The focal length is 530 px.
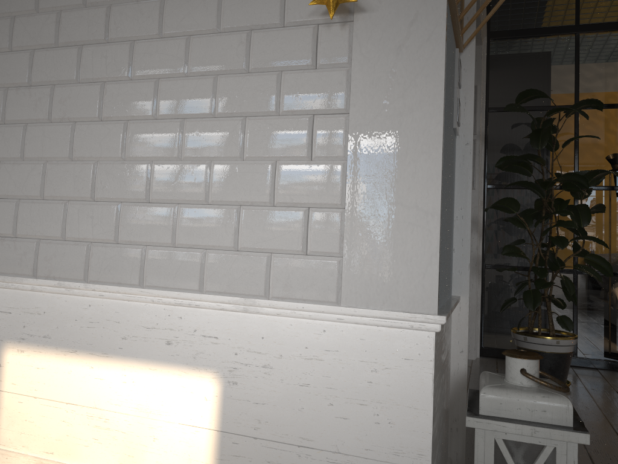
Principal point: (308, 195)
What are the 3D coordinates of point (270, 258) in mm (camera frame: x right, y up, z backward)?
(-99, -163, -1375)

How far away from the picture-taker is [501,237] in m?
3.84

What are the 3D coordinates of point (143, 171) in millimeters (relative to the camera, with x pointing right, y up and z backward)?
(-472, 69, -1520)

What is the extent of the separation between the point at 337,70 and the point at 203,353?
32.5 inches

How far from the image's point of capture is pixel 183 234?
146 cm

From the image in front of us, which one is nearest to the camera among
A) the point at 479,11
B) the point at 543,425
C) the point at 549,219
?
the point at 543,425

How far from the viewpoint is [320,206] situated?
1345 millimetres

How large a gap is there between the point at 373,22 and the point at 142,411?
47.7 inches

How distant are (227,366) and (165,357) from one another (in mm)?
192

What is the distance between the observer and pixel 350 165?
1325 mm

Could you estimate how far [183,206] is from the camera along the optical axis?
1471mm

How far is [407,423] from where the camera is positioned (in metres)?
1.24

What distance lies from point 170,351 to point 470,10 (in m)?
1.47

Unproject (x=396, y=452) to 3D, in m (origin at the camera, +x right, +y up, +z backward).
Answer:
(0.20, -0.60, -1.25)

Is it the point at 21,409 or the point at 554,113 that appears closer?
the point at 21,409

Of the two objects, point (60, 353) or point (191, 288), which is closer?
point (191, 288)

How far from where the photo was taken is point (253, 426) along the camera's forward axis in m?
1.37

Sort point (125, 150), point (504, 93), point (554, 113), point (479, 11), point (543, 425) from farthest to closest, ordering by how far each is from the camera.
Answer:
point (504, 93) > point (554, 113) > point (479, 11) > point (125, 150) > point (543, 425)

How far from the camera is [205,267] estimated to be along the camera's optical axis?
143cm

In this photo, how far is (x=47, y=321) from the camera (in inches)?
63.3

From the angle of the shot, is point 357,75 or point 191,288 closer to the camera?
point 357,75

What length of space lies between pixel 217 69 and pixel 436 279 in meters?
0.81

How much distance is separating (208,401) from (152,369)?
0.62ft
